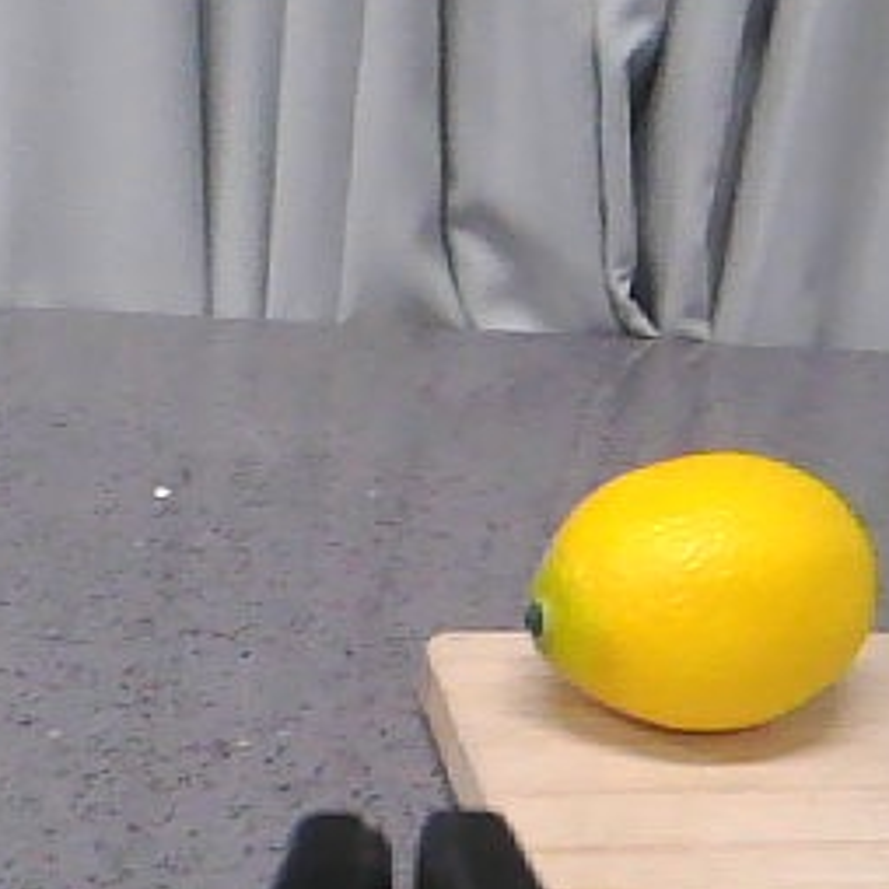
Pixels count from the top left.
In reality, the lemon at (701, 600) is 8.0 centimeters wide.
